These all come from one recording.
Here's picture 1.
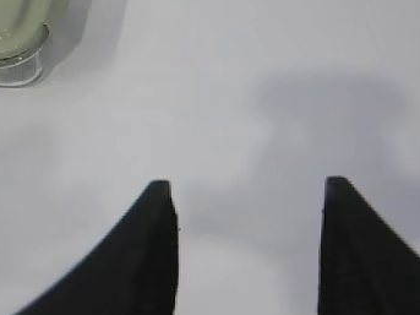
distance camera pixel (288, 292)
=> roughly 34.4cm
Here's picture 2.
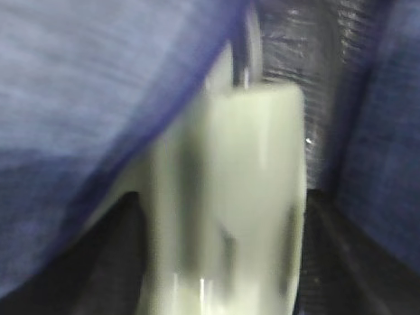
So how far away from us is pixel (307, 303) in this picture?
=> roughly 11.2cm
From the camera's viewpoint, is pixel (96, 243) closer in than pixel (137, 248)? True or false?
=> true
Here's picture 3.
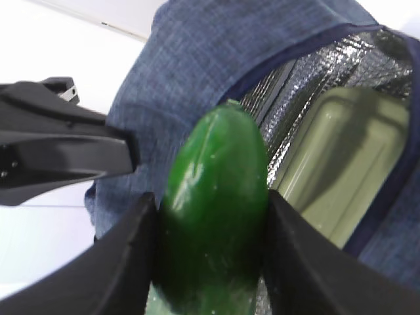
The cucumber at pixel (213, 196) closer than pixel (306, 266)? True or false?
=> false
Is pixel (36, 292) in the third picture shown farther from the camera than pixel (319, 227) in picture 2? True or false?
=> false
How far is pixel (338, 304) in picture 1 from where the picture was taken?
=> roughly 9.9cm
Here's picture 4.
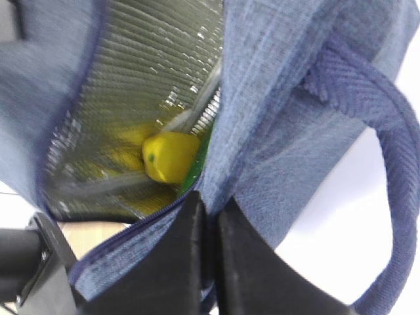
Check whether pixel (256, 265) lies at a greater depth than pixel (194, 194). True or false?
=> false
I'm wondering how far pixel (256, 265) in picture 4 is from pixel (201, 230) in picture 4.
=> roughly 2.4cm
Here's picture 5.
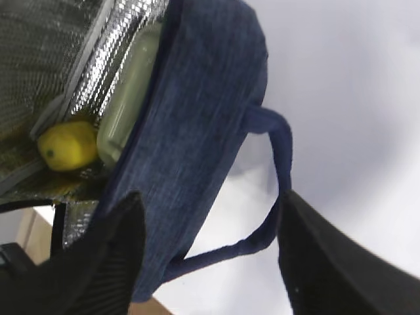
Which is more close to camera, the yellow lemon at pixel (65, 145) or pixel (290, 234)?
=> pixel (290, 234)
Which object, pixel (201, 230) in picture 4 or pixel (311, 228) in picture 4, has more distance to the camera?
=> pixel (311, 228) in picture 4
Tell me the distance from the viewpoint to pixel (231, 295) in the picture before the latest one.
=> roughly 6.2cm
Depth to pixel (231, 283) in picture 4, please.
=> roughly 6.6cm
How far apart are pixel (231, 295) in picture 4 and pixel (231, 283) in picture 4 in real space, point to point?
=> roughly 0.4cm
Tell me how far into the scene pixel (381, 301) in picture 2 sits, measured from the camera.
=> roughly 7.1cm
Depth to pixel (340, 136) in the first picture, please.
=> roughly 39.4cm
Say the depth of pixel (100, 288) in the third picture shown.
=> roughly 6.3cm
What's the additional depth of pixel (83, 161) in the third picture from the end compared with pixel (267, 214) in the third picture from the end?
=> roughly 7.1cm
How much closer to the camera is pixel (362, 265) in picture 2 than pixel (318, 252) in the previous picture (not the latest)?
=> 19.2cm
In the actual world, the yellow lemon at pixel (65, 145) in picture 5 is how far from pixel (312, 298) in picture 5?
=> roughly 25.6cm
